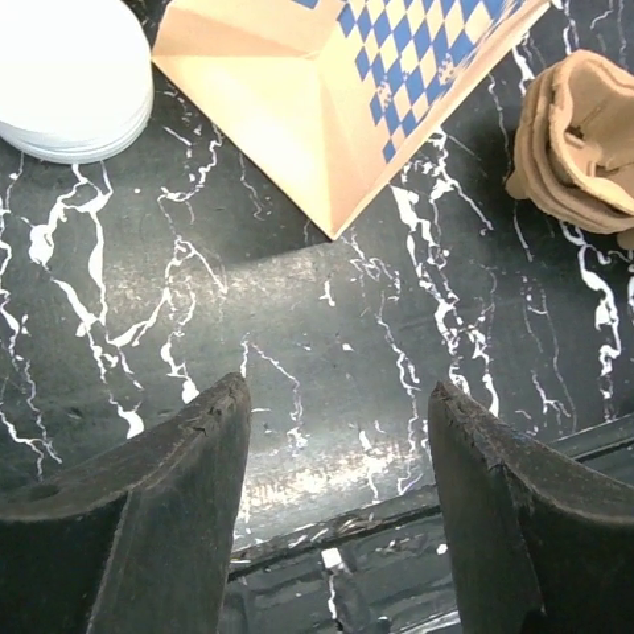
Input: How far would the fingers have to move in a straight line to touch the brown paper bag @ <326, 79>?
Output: I'd put it at 205 millimeters.
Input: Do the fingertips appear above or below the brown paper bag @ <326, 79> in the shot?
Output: The fingertips appear below the brown paper bag @ <326, 79> in the shot.
